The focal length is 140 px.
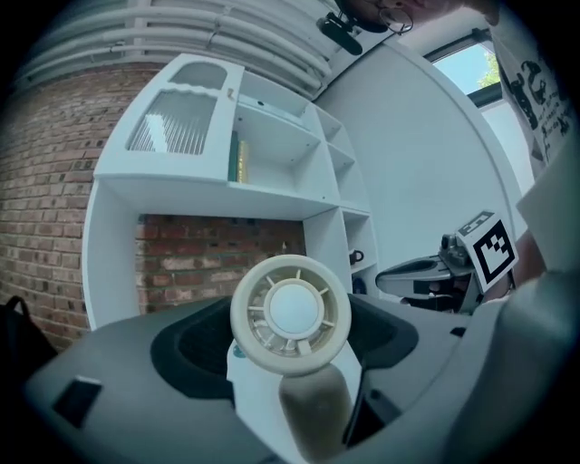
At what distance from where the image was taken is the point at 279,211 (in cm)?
53.3

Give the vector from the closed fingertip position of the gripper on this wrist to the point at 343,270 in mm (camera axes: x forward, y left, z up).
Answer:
(401, -201, -107)

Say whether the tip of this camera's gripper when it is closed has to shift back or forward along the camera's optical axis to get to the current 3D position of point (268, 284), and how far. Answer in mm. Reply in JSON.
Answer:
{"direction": "back", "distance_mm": 38}

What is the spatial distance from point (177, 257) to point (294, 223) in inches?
23.86

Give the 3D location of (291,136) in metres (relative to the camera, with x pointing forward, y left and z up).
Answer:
(0.543, -0.005, 0.418)

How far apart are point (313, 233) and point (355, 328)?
599 millimetres

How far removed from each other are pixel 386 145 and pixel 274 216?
35.97 inches

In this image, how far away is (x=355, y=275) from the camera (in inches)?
27.72

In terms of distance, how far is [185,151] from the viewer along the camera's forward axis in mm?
238

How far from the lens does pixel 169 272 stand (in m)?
0.417

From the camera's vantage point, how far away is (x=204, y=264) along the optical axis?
0.502 meters

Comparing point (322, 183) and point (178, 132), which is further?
point (322, 183)

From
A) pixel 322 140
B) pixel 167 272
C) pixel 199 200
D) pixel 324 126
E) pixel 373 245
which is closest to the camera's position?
pixel 199 200

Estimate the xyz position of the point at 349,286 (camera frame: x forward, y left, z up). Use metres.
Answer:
(0.483, -0.228, -0.219)

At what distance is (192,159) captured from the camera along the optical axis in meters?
0.241

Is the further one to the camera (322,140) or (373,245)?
(373,245)

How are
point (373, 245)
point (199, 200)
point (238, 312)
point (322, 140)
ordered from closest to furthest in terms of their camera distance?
point (238, 312) < point (199, 200) < point (322, 140) < point (373, 245)

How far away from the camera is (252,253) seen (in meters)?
0.629

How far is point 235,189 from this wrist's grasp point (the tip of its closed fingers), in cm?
29.5

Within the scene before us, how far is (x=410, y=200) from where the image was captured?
0.650 metres

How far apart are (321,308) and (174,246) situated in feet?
2.001

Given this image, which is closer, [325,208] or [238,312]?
[238,312]

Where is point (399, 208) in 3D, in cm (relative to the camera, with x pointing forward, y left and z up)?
(70.3, -66.2, 12.9)

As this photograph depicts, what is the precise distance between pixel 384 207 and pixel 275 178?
0.698 m

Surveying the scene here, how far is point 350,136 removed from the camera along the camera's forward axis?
96.8 cm

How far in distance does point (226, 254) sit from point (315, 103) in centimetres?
186.1

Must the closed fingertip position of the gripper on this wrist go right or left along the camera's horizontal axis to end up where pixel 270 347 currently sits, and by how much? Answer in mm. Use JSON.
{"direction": "left", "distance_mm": 18}
